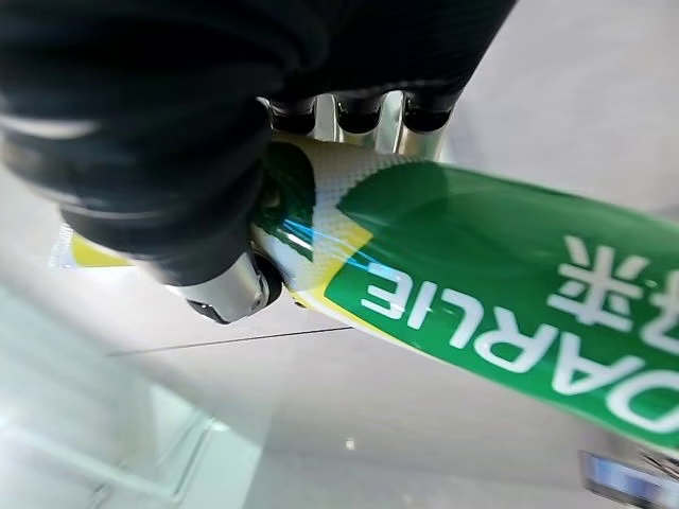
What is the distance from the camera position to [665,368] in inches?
2.48

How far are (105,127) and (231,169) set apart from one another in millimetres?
22

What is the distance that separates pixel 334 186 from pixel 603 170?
575 mm

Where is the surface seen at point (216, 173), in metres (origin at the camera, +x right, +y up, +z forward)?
(-0.021, 0.019, 0.065)

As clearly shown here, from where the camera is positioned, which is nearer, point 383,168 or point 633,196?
point 383,168

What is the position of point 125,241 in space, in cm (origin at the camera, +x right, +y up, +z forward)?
(-4.1, 0.6, 7.0)

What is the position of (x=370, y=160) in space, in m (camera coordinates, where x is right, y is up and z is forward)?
(0.014, 0.031, 0.096)

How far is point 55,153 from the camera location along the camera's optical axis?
54mm

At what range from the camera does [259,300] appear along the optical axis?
0.109m

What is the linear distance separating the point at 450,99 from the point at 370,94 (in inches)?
0.96

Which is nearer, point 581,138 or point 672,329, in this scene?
point 672,329

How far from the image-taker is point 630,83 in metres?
0.407

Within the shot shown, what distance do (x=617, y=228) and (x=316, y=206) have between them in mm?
75

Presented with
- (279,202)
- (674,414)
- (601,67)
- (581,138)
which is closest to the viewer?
(674,414)

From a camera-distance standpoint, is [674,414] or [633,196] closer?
[674,414]

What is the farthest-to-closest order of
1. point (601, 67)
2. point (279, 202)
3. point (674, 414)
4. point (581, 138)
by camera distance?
point (581, 138) → point (601, 67) → point (279, 202) → point (674, 414)

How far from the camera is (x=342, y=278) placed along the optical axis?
9.5 centimetres

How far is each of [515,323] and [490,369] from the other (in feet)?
0.047

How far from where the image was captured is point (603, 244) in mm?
79

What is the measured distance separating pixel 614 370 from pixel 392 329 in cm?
4.8

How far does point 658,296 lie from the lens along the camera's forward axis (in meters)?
0.069

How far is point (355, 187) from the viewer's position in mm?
87

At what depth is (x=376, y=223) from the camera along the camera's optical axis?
0.264ft
